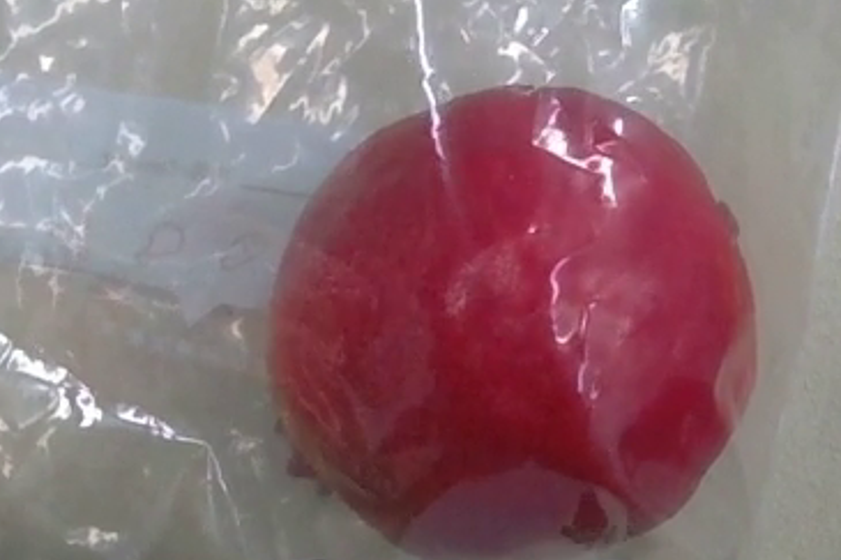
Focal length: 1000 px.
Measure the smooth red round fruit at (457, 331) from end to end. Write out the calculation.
Actual size ≈ 6.9 cm
Edge pixels: (271, 363), (748, 281)
Apparent size = sqrt((748 - 271)^2 + (363 - 281)^2) = 484 px
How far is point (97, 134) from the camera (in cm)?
18.5
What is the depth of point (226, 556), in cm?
19.3
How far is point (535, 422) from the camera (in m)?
0.13
